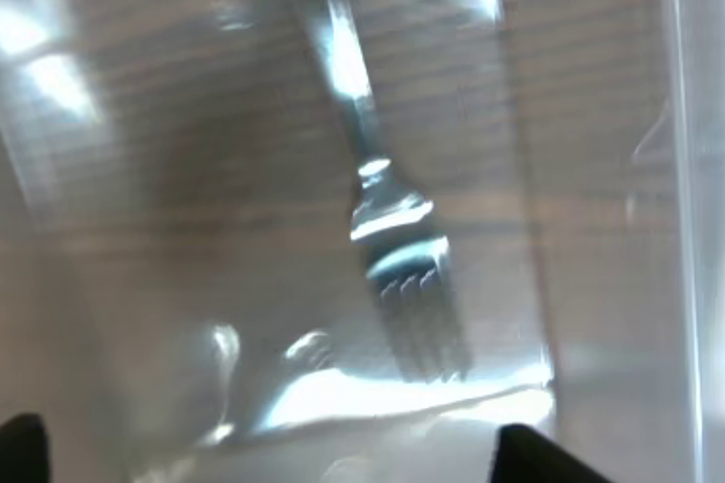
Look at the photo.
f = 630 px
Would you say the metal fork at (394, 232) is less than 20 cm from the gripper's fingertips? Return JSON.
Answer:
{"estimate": true}
